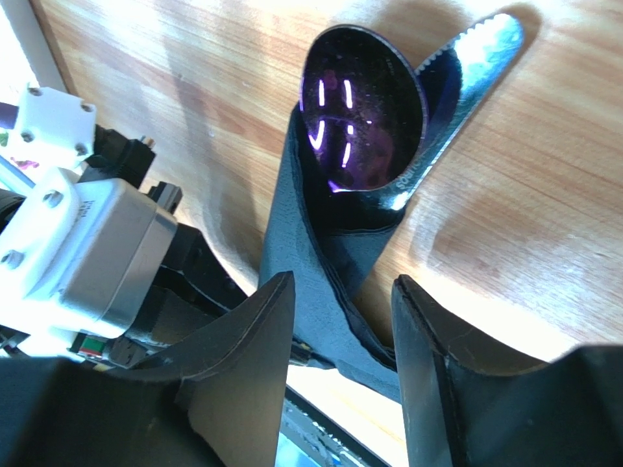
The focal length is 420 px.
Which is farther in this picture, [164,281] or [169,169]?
[169,169]

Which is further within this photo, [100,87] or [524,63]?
[100,87]

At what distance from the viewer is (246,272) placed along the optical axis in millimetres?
271

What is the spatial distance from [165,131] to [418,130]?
15.8 centimetres

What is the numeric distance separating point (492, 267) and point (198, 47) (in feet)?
0.443

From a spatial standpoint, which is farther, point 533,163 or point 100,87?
point 100,87

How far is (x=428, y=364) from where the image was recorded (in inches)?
2.87

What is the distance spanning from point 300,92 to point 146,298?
0.332 feet

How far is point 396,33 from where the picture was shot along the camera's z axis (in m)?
0.106

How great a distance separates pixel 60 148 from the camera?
0.171m

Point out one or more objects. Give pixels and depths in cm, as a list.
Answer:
- napkin roll (318, 248): 17.2 cm
- purple-tinted spoon (361, 107): 11.7 cm
- silver serrated utensil (475, 50): 9.1 cm

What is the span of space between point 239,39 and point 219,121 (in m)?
0.046

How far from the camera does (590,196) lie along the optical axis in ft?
0.319

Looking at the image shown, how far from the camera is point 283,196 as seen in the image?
0.551 ft

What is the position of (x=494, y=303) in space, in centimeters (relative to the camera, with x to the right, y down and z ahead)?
(6.4, 2.4, 14.2)

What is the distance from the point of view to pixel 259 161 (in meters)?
0.184

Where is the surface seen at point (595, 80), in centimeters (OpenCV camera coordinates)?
(5.9, -3.2, 8.2)

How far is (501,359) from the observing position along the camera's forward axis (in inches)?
2.72
